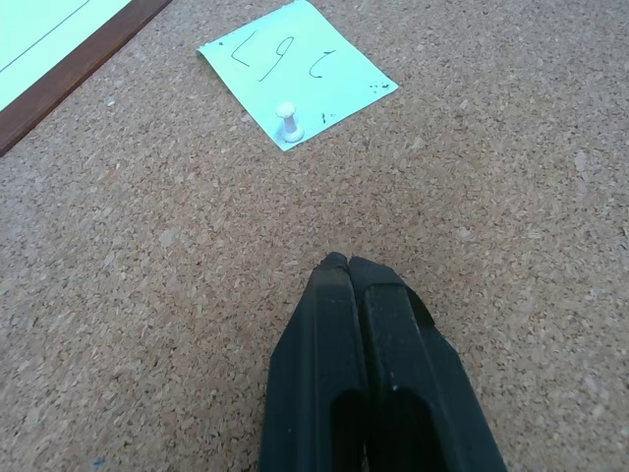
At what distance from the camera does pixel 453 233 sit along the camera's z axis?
110 millimetres

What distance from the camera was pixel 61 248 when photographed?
4.67 inches

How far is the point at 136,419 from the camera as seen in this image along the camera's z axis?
0.091m

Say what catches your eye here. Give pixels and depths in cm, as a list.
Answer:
- white pushpin (287, 120): 12.6 cm

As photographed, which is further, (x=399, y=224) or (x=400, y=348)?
(x=399, y=224)

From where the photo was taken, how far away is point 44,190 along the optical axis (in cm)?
13.2

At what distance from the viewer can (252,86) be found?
0.489 ft

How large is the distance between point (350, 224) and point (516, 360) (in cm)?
5.5

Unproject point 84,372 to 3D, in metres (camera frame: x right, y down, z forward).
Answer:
(-0.059, 0.035, 0.098)

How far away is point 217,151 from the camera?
0.438 feet

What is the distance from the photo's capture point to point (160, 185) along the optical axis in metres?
0.128

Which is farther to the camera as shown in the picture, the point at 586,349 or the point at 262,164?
the point at 262,164

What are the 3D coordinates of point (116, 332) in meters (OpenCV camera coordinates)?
(-0.053, 0.026, 0.103)

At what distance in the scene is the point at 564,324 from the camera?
9.4 cm

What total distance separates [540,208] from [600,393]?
50mm

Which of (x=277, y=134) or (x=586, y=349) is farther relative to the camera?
(x=277, y=134)

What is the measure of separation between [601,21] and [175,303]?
0.191m

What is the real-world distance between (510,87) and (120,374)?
0.508ft
